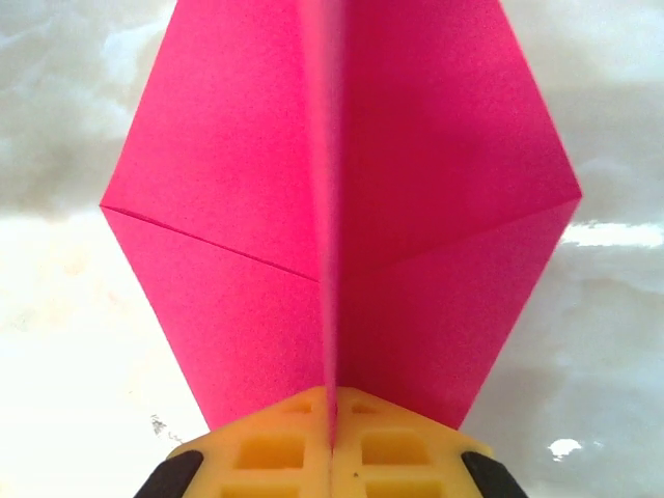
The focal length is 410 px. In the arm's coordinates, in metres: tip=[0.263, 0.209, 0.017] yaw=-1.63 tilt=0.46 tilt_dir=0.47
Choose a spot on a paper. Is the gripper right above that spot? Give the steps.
Paper: pixel (339, 201)
Going straight down, the gripper lands at: (341, 395)
Gap right in the image ≈ -0.001 m
Gap up in the image ≈ 0.048 m
Image right, in the arm's axes = (cos(yaw), sin(yaw)) = (cos(-1.63), sin(-1.63)) = (-0.059, -0.998)
Image up, in the arm's axes = (-sin(yaw), cos(yaw)) = (0.998, -0.059)
Move = gap right × image right + gap up × image up = -0.001 × (-0.059, -0.998) + 0.048 × (0.998, -0.059) = (0.048, -0.002) m
Goal = tip + move = (0.263, 0.209) + (0.048, -0.002) = (0.311, 0.207) m
Length of the move = √(0.048² + (-0.002)²) = 0.048 m
Lined up (within 0.02 m)? 0.048 ≥ 0.02, so no
